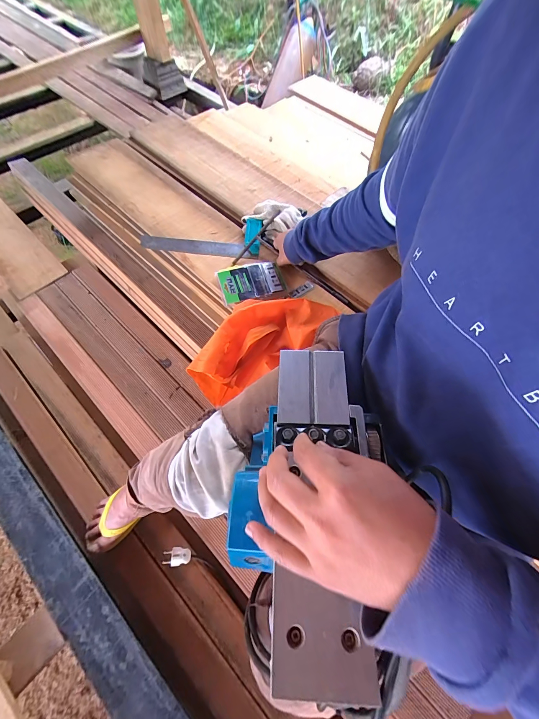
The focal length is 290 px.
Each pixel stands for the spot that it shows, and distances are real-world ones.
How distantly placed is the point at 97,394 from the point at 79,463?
198 mm

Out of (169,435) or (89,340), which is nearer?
(169,435)

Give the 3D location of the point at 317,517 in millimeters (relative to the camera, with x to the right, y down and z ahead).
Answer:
(31, 102, 185)

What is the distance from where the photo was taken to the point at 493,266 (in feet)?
0.63

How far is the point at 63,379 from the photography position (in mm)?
892

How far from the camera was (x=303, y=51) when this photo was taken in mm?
1968

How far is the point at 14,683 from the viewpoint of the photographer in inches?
21.63

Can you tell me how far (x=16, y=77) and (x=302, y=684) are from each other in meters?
2.91

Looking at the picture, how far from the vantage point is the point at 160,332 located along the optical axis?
955 millimetres

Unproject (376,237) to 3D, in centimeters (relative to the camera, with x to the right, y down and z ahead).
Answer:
(17.5, -19.8, 46.6)

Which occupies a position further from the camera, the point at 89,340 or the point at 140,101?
the point at 140,101

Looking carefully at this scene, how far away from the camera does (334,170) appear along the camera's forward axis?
1.00 meters

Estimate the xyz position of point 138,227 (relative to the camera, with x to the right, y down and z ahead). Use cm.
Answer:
(-36.8, -37.0, 80.2)

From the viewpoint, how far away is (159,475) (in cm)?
40.3

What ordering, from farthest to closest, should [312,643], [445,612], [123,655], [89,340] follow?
1. [89,340]
2. [123,655]
3. [312,643]
4. [445,612]

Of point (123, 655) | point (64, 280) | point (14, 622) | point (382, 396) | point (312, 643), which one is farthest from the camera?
point (14, 622)

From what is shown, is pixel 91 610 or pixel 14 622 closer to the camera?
pixel 91 610

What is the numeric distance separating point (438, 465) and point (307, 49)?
2.87m

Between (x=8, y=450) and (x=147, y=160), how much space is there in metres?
0.94

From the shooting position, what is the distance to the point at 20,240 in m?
1.22

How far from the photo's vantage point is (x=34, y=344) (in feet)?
3.15

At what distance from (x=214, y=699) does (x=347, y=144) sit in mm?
1670

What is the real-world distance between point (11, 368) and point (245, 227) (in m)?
0.86
